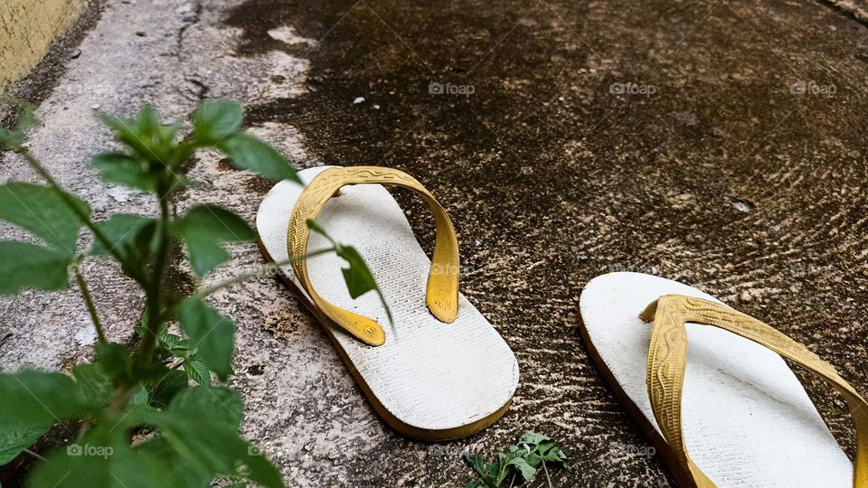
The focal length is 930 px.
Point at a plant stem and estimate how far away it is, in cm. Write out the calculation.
Location: (156, 282)
Edges: (147, 361), (167, 192)
Span in pixels = √((167 − 147)² + (361 − 192)²) = 170 px
Physical span ≈ 7.6 cm
Depth = focal length × physical span / span in pixels = 930 × 7.6 / 170 = 41.6 cm
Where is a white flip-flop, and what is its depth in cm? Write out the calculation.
Location: (413, 288)
Edges: (299, 172), (484, 427)
Span in pixels = √((484 − 299)² + (427 − 172)²) = 315 px
Physical span ≈ 22.3 cm
Depth = focal length × physical span / span in pixels = 930 × 22.3 / 315 = 65.8 cm
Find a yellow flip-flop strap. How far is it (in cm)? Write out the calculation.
Location: (438, 262)
Edges: (301, 193), (457, 307)
Span in pixels = √((457 − 301)² + (307 − 193)²) = 193 px
Physical span ≈ 14.0 cm
Depth = focal length × physical span / span in pixels = 930 × 14.0 / 193 = 67.5 cm
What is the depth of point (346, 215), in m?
0.74
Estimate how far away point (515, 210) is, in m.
0.79
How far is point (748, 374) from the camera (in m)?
0.66
